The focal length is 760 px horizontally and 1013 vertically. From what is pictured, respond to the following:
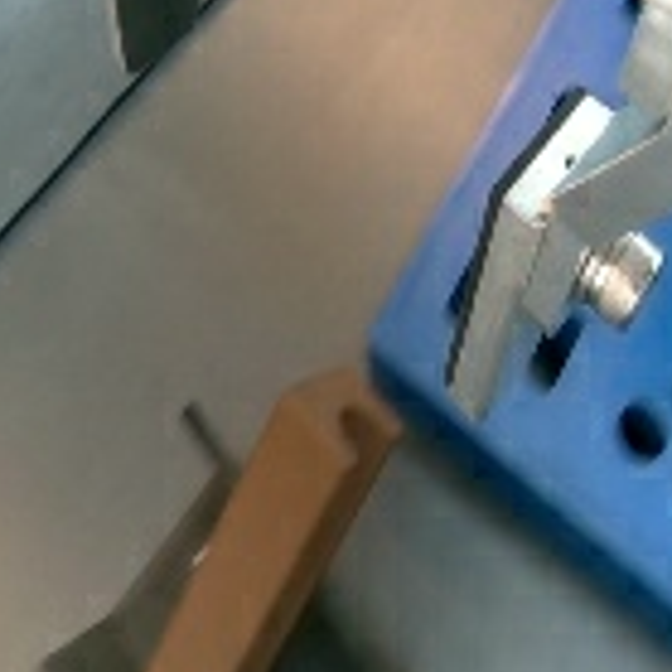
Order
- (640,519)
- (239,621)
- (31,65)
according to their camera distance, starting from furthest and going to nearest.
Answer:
(31,65) > (640,519) > (239,621)

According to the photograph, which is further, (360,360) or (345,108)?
(345,108)

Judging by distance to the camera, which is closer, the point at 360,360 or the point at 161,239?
the point at 360,360

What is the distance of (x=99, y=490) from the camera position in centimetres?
36.8

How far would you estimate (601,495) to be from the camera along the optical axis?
303 mm

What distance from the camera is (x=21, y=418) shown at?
38.2cm

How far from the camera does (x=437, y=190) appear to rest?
40.2cm

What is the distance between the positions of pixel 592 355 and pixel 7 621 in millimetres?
283

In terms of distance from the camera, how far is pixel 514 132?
351 mm

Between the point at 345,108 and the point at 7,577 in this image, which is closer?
the point at 7,577

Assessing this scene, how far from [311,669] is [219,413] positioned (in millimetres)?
103

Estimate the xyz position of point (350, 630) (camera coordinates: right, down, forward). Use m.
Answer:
(0.006, 0.098, 0.337)

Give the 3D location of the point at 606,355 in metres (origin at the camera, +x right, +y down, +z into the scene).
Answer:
(0.110, 0.006, 0.319)

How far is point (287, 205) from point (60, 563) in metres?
0.181

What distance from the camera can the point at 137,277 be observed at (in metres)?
0.401

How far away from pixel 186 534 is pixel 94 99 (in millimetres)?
198

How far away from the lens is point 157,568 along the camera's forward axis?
349 millimetres

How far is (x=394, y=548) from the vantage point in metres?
0.352

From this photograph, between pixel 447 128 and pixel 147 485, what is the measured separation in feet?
0.695

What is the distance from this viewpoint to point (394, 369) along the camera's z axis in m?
0.329

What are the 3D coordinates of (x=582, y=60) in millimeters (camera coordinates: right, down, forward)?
(114, -96, 360)

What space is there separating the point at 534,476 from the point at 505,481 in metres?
0.021

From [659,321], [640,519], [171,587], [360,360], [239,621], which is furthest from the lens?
[360,360]
